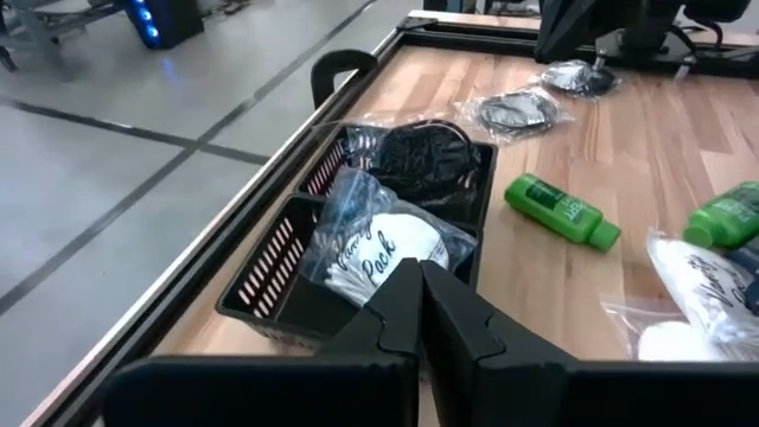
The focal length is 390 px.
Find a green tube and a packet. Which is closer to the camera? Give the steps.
Green tube: at (560, 211), depth ≈ 33.9 cm
Packet: at (386, 242), depth ≈ 27.8 cm
Compare the depths: 27.8 < 33.9
Answer: packet
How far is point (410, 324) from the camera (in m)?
0.07
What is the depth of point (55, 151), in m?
2.21
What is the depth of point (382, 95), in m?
0.56
